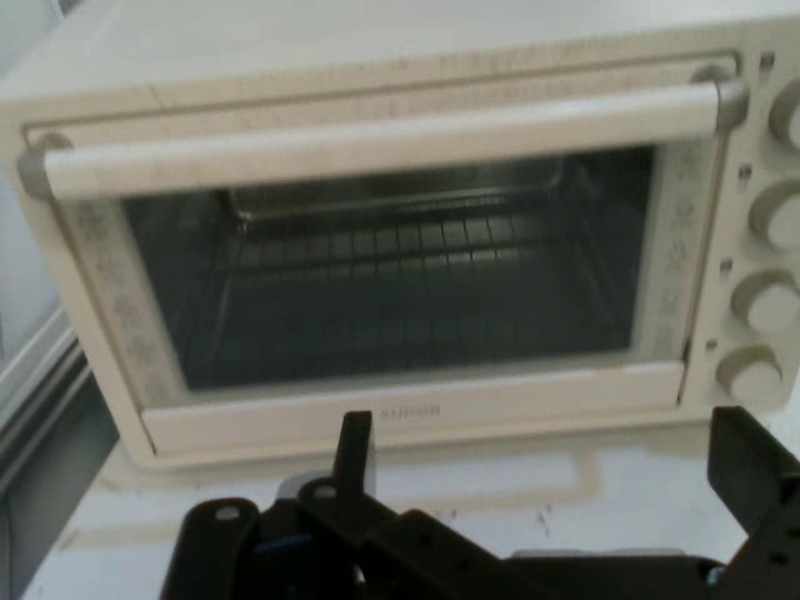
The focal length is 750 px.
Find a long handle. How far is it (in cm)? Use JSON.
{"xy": [376, 131], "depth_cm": 39.3}
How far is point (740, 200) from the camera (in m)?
0.43
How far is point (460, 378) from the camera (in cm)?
50.9
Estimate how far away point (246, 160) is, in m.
0.40
